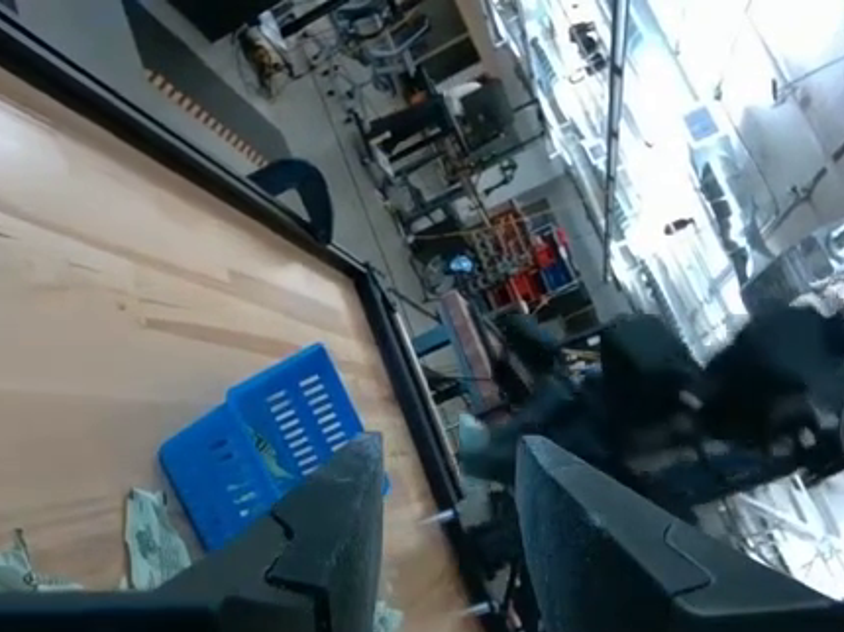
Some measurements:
[request] teleop check: sideways distance from claw to the blue basket seen at (285, 419)? Report lengths in inches.
[reply] left 3.5 inches
[request] How far forward of the tool tip is the blue basket seen at (285, 419), along the tool axis? Report lengths in inches.
[reply] 11.7 inches
